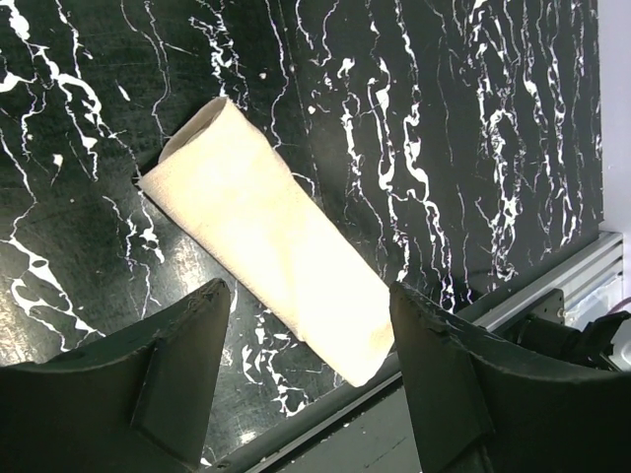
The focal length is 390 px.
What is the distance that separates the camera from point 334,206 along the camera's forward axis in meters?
0.35

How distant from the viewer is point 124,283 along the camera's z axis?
264mm

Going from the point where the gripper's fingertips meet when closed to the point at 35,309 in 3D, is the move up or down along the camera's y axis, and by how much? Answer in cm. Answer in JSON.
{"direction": "down", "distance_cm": 2.5}

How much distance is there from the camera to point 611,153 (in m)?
0.60

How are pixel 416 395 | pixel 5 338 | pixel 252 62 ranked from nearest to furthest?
1. pixel 416 395
2. pixel 5 338
3. pixel 252 62

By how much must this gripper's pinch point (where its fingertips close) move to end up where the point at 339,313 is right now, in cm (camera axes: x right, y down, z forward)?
(2.1, 4.4, 18.0)

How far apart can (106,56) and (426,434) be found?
27.5cm

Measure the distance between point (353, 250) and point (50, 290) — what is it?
0.22 meters

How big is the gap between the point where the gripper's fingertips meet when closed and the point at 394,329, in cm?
3.4

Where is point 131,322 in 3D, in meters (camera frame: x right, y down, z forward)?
(-0.131, 0.058, 0.269)

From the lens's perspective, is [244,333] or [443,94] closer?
[244,333]

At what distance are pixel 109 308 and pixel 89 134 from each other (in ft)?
0.38

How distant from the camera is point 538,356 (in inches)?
3.16

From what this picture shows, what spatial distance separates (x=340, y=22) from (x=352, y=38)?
0.02m

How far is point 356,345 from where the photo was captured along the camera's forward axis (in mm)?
340

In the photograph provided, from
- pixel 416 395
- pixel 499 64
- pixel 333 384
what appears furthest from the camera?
pixel 499 64

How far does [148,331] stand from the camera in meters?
0.09

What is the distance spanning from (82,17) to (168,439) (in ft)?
0.85

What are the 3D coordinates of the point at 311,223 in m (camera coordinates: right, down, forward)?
(-0.005, -0.013, 0.307)

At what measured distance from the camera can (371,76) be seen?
35.2cm

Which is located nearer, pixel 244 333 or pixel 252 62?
pixel 252 62

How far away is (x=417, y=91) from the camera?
0.38 metres

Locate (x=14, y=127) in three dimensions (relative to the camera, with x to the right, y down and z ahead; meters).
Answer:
(-0.178, -0.066, 0.224)

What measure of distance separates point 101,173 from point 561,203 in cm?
57.7

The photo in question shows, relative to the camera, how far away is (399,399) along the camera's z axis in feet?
1.37

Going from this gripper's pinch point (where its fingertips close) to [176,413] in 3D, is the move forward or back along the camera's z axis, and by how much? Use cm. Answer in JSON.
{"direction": "back", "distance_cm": 5.6}
